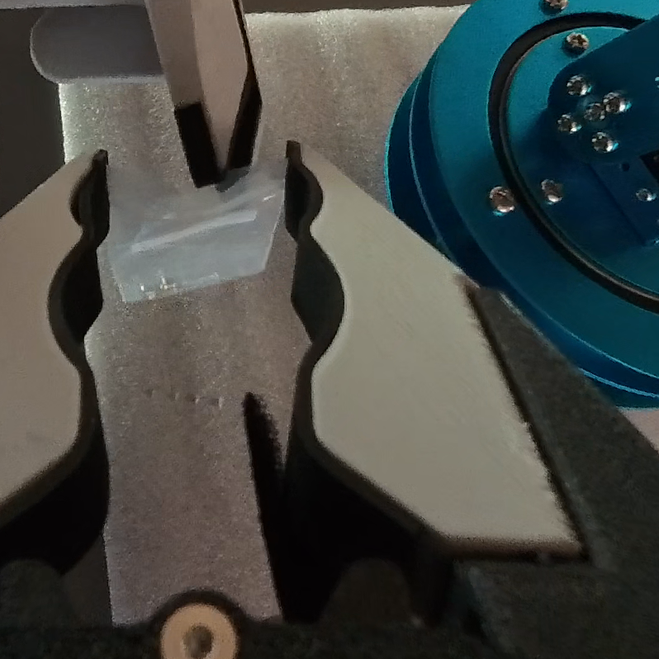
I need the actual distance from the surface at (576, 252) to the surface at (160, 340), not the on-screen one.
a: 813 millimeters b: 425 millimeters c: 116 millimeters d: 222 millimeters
c
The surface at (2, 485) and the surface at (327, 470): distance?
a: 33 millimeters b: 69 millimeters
a
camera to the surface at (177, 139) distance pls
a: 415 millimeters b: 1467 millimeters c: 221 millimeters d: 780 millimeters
c
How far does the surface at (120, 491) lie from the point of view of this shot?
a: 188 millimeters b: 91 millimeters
a
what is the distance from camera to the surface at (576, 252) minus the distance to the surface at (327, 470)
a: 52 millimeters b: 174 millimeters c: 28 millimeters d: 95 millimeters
d
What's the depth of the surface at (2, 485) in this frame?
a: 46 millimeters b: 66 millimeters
b
